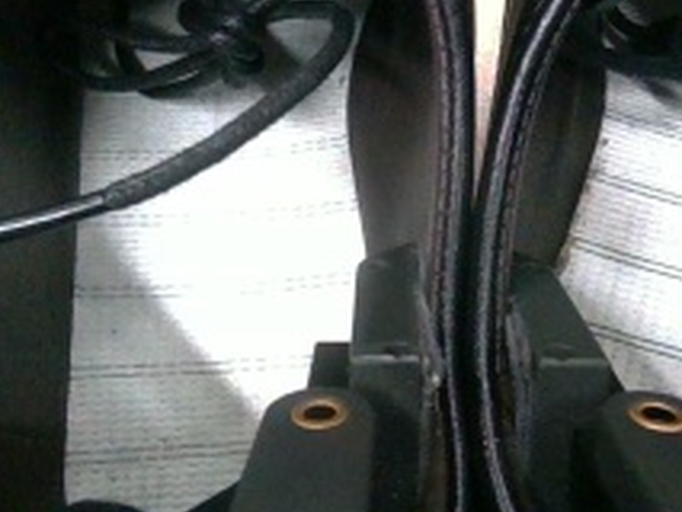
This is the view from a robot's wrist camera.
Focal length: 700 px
- Is it the case that the spot at (328, 260) lies farther from the camera than the spot at (446, 436)?
= Yes
- Is the spot at (661, 168) further away from the camera than the spot at (555, 491)?
= Yes
- How far into the scene is the spot at (254, 267), counting from the camera? Report lengths in m.
= 0.178
- What's the camera depth reading for the spot at (120, 414)? Report lengths in m.
= 0.174
- 0.3 m: is the spot at (155, 11) farther than that from the camera?
= No
